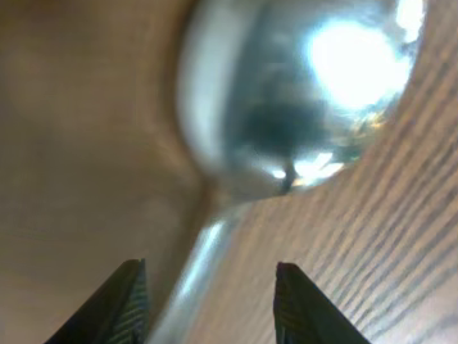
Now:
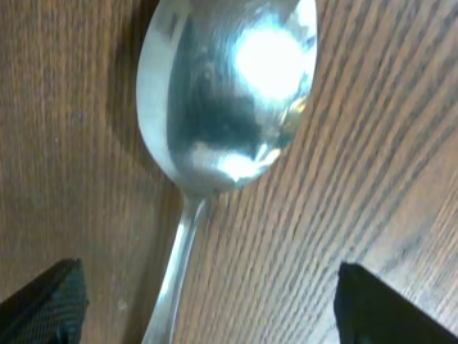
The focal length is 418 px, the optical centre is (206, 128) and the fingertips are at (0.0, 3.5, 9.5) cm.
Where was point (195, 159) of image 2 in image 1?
[245, 156]
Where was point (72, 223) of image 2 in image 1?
[98, 200]
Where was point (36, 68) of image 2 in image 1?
[89, 23]
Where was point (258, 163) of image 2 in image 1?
[315, 173]
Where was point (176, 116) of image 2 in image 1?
[230, 103]
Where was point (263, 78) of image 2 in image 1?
[341, 80]
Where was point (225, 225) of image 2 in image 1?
[264, 236]
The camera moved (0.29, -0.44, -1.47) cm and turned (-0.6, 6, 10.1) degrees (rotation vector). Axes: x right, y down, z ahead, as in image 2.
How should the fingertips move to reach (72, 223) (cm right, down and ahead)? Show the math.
Same point in image 1: (98, 200)
Lens distortion: small
Without the rotation = (98, 200) rotated by (0.6, -6, -10.1) degrees = (65, 220)
Shift in x = 65 − 72 = -7 px, too small to triangulate
Estimated depth ≈ 13.6 cm
Right of the camera = (x − centre x) × depth / focal length = (72 − 206) × 13.6 / 418 = -4.4 cm
Down from the camera = (y − centre y) × depth / focal length = (223 − 128) × 13.6 / 418 = 3.1 cm
Offset = (right, down, depth) − fingertips = (-4.4, 3.1, 13.6) − (0.0, 3.5, 9.5) = (-4.4, -0.4, 4.1) cm
Between the fingers? no
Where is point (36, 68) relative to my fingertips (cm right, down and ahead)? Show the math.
Same point in image 1: (89, 23)
Lens distortion: small
Without the rotation = (89, 23) rotated by (0.6, -6, -10.1) degrees = (22, 41)
Shift in y = 41 − 68 = -27 px
Pixels from centre = 41 − 128 = -87 px
Depth = (focal length × move down − pixels from centre × move ahead) / shift = (418 × (-0.44) − (-87) × (-1.47)) / (-27) = (-183.92 − 127.89) / (-27) = -311.81 / (-27) = 11.5 cm
Right of the camera = (x − centre x) × depth / focal length = (36 − 206) × 11.5 / 418 = -4.7 cm
Down from the camera = (y − centre y) × depth / focal length = (68 − 128) × 11.5 / 418 = -1.7 cm
Offset = (right, down, depth) − fingertips = (-4.7, -1.7, 11.5) − (0.0, 3.5, 9.5) = (-4.7, -5.2, 2.0) cm
Between the fingers? no
